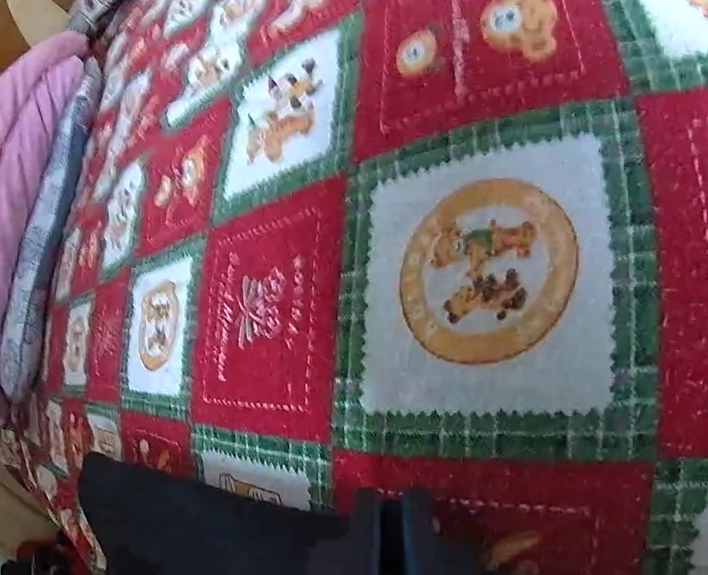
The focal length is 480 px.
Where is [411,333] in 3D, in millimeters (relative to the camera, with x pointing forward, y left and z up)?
(132, -16, -13)

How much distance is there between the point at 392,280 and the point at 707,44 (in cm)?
12.0

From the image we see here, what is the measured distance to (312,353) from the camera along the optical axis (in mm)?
157

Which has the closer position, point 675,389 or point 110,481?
point 675,389

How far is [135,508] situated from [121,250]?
0.189m

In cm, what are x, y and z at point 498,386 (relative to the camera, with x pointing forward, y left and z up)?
(11.2, -3.6, -2.4)

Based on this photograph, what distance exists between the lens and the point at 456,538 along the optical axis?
4.29 inches

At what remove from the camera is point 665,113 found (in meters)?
0.098

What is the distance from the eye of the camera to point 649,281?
0.094 meters

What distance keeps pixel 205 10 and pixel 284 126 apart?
251 mm

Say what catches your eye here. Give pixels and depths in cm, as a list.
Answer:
- black cloth (224,525): 16.0 cm

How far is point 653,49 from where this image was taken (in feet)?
0.339

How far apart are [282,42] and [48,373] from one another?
44.3 cm

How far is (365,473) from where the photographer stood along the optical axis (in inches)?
5.22

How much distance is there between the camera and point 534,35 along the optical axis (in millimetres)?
129

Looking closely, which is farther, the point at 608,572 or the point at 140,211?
the point at 140,211

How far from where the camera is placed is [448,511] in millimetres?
113

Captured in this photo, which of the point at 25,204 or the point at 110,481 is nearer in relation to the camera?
the point at 110,481
